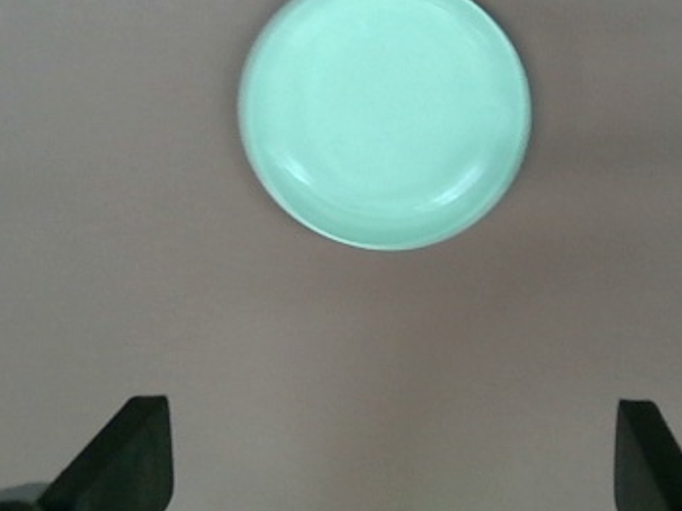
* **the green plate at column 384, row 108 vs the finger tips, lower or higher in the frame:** Higher.
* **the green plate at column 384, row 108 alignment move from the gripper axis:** 3 centimetres left / 6 centimetres up.
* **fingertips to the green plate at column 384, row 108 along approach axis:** 40 centimetres.
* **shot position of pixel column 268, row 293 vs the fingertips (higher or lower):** Higher.
